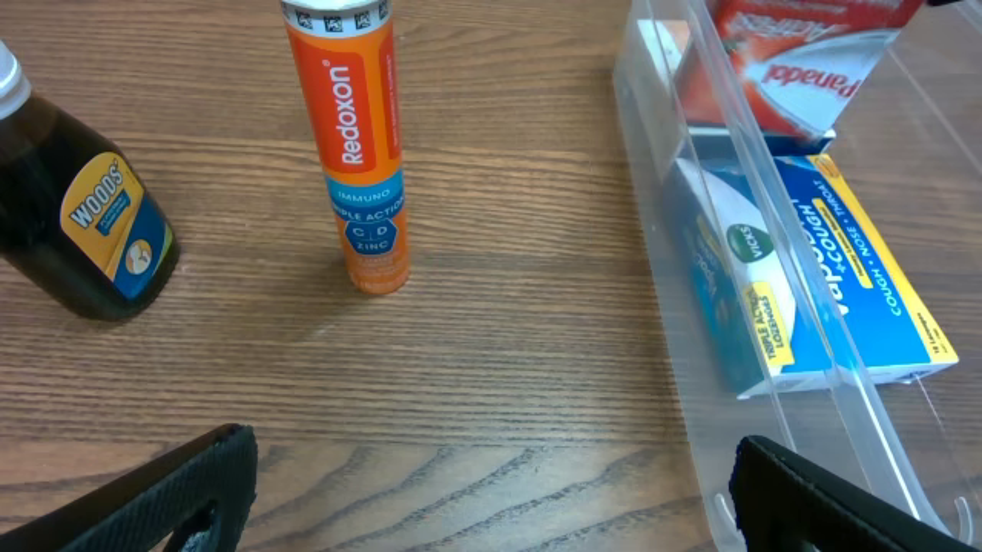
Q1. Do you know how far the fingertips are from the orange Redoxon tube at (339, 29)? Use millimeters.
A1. 103 mm.

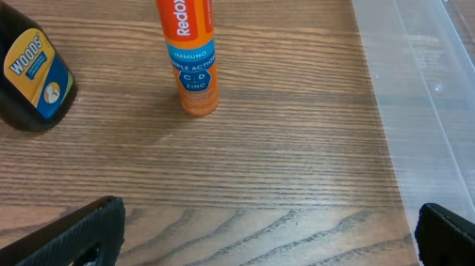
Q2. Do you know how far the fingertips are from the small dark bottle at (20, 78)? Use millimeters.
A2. 164 mm.

